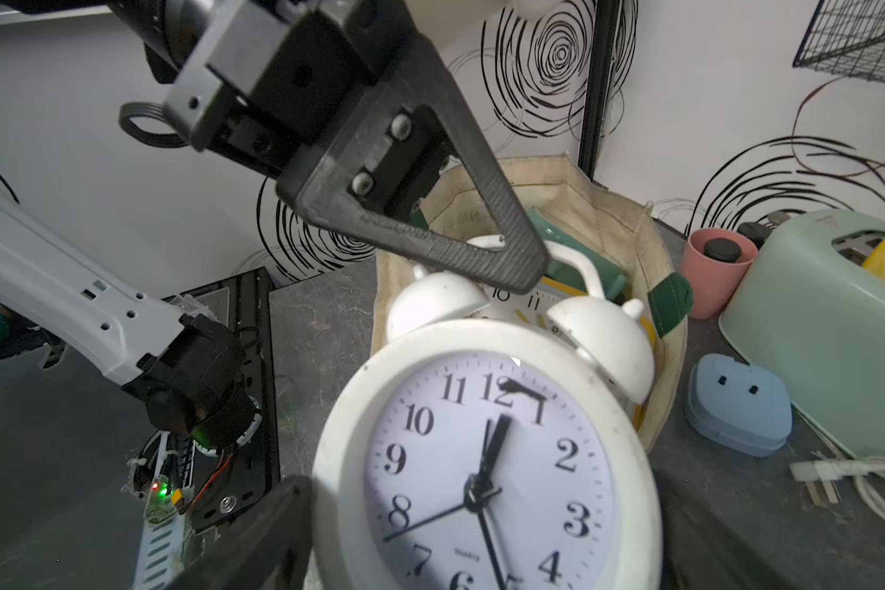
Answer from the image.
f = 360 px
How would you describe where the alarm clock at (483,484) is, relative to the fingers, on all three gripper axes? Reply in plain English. I can touch the alarm clock at (483,484) with my fingertips by moving 2 mm to the right, 7 mm up and 4 mm back.
